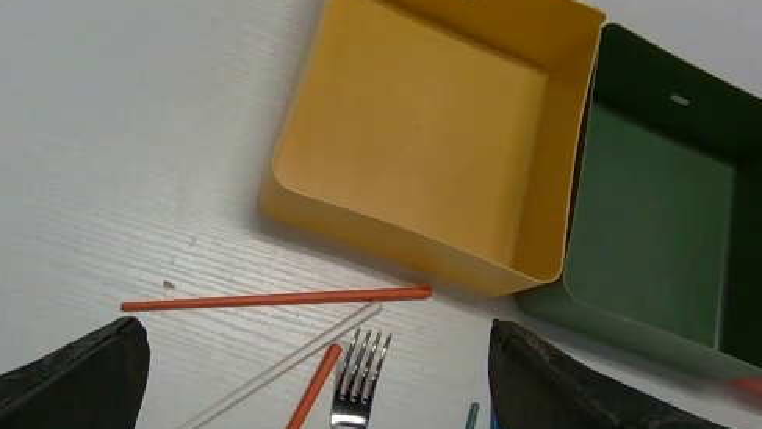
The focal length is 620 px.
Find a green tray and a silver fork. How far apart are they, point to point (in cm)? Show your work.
Green tray: at (684, 241), depth ≈ 47.2 cm
Silver fork: at (365, 356), depth ≈ 37.7 cm
Offset in the image plane ≈ 26.2 cm
Depth offset = 47.2 - 37.7 = 9.5 cm
Straight-line distance = √(offset in the image plane² + depth offset²) = √(26.2² + 9.5²) = 27.9 cm
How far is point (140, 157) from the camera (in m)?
0.37
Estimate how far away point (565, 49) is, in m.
0.44
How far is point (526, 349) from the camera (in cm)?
12.0
